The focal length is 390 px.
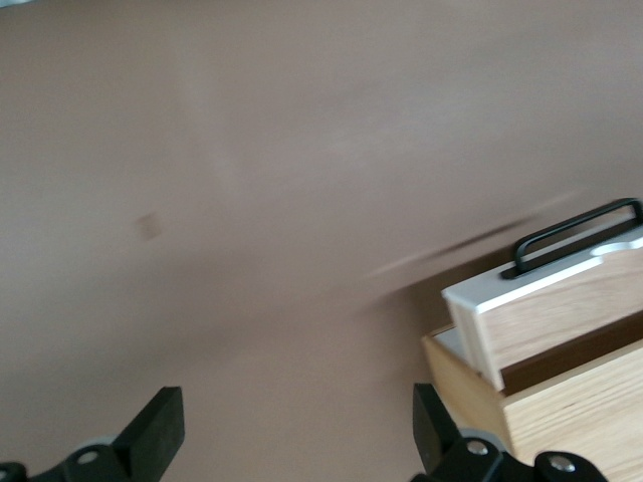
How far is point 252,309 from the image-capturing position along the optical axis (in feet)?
1.75

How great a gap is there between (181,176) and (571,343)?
1.696 ft

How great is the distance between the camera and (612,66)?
571 mm

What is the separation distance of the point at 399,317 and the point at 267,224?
23.4 centimetres

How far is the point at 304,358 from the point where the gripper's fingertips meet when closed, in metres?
0.41

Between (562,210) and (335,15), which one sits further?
(562,210)

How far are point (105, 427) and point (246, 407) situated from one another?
189 mm

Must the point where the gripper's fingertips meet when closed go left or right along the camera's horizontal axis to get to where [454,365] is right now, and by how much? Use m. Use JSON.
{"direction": "right", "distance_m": 0.175}

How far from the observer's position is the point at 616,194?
1.969 feet

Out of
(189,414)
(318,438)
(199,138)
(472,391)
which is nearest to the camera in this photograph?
(472,391)

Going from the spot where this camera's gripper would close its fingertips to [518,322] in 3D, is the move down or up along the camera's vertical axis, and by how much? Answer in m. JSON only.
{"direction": "down", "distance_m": 0.033}

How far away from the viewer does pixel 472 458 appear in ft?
0.32

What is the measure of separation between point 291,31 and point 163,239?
31.5cm

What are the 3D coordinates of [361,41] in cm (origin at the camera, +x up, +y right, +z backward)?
(27.0, 4.8, -51.2)

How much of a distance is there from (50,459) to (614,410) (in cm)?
68.5

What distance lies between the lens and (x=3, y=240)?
1.562ft

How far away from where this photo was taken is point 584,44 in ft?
1.84

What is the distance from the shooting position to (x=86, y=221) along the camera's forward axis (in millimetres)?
488

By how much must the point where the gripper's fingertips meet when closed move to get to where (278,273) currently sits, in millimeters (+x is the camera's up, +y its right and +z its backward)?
(24, -52, -370)

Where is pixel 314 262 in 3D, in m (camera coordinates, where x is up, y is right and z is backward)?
(-0.024, -0.013, -0.540)

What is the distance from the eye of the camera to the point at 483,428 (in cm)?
45.1

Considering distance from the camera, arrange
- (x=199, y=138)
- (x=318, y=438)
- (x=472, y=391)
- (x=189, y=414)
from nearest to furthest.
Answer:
(x=472, y=391), (x=199, y=138), (x=189, y=414), (x=318, y=438)

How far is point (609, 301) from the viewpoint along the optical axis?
1.571 ft

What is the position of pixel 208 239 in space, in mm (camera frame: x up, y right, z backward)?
(8, -153, -514)

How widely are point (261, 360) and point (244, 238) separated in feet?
0.57

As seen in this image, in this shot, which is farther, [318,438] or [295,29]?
[318,438]

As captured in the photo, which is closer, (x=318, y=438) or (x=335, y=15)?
(x=335, y=15)
